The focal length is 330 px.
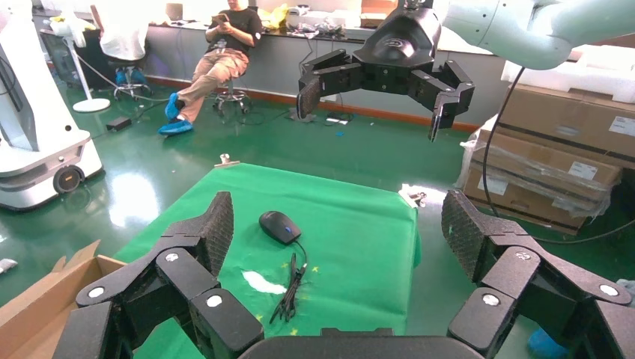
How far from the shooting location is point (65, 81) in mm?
3639

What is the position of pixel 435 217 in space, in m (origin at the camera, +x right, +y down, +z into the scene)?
(0.706, 0.204, 1.962)

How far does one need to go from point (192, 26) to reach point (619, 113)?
356.1 centimetres

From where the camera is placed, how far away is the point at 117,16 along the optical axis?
311.9 centimetres

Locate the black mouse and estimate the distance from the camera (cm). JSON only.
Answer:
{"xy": [279, 226], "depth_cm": 72.2}

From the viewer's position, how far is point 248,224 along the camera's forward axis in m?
0.759

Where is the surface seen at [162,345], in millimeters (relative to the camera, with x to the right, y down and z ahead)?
(-249, 258, 514)

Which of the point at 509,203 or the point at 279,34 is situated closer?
the point at 509,203

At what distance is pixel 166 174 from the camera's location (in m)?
2.272

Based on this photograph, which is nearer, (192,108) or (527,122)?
(527,122)

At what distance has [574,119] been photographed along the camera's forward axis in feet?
5.066

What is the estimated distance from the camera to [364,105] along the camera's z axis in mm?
3215

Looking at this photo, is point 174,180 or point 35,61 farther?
point 174,180

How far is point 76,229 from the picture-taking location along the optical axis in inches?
70.20

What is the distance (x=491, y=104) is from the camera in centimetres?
274.1

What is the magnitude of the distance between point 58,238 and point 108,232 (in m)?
0.246

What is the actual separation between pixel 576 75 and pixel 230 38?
260.7 centimetres

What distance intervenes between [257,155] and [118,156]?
104.6 cm
